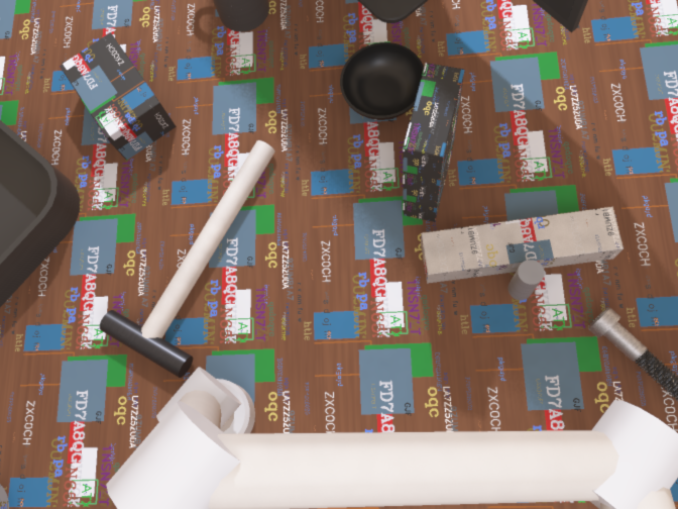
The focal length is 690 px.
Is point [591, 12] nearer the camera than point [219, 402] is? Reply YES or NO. NO
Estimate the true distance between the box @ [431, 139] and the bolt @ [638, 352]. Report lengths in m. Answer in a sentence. That's roughly 0.303 m.
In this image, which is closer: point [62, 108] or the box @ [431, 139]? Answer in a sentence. It looks like the box @ [431, 139] is nearer.
